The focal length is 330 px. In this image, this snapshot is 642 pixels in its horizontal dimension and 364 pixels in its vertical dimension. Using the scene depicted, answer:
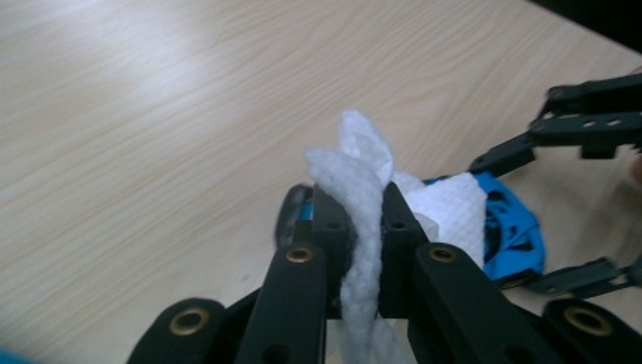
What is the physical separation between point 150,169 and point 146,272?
66 millimetres

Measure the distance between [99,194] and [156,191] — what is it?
32mm

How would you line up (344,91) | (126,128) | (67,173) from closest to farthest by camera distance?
(67,173)
(126,128)
(344,91)

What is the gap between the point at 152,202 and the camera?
19.2cm

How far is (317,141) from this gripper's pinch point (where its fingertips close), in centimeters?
12.0

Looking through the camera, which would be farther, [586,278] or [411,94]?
[411,94]

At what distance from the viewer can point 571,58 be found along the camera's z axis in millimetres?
313

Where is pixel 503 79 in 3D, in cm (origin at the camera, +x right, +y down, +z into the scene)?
(15.9, -8.9, 28.5)

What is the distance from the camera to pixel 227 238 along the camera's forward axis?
18.4 centimetres

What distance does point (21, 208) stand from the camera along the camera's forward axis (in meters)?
0.182

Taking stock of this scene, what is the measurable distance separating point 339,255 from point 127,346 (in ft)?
0.448

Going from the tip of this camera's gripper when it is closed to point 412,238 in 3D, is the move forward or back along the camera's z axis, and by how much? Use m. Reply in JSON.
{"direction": "back", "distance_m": 0.041}

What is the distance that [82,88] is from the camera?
0.766 ft

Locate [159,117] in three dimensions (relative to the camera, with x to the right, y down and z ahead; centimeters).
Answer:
(-11.2, -4.5, 22.7)

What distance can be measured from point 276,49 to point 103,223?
0.185 m

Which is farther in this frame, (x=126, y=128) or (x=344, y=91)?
(x=344, y=91)

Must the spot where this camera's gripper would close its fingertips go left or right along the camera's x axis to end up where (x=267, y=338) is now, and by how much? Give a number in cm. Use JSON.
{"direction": "left", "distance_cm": 1.7}

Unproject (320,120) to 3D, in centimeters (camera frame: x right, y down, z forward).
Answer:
(-0.1, -4.5, 23.9)

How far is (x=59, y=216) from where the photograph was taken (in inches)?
7.18

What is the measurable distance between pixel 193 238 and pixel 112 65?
0.163 metres

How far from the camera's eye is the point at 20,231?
176mm

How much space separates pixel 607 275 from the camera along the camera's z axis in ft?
0.506

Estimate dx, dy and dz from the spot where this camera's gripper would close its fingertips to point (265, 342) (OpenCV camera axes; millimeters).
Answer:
(-18, 16, -66)

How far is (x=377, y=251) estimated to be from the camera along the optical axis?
0.075 metres

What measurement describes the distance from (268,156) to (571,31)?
0.350m

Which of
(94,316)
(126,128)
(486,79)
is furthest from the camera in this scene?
(486,79)

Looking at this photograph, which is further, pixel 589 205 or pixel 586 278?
pixel 589 205
